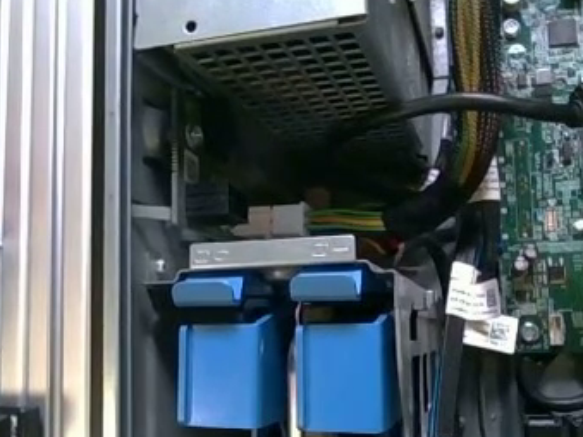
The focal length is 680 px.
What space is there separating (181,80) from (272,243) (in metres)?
0.06

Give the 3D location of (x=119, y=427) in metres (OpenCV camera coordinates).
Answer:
(-0.043, 0.052, 0.165)

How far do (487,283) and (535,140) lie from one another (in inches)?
3.56

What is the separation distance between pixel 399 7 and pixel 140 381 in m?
0.15

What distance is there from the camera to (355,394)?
0.525 feet

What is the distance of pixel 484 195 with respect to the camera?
0.24m

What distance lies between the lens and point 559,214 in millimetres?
283

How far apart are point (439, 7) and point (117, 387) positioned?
0.783ft

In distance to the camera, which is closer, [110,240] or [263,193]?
[110,240]

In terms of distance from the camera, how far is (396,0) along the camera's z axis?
8.65 inches

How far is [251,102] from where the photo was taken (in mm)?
219

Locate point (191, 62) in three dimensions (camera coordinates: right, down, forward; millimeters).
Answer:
(-27, -42, 190)

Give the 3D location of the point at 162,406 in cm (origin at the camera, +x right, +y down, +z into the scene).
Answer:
(-3.6, 5.3, 18.7)

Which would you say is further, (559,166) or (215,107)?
(559,166)

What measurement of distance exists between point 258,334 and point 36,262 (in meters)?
0.25

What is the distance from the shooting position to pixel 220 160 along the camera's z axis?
0.21m

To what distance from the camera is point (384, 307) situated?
0.17 m

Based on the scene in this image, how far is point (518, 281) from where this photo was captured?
0.929ft

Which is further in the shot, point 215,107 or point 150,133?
point 215,107

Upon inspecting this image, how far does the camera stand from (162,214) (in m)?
0.19

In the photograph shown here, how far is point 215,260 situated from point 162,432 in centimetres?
5.3

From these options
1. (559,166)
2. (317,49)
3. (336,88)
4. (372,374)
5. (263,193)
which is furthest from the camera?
(559,166)

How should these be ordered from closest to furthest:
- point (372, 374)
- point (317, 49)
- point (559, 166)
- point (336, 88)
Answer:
point (372, 374)
point (317, 49)
point (336, 88)
point (559, 166)
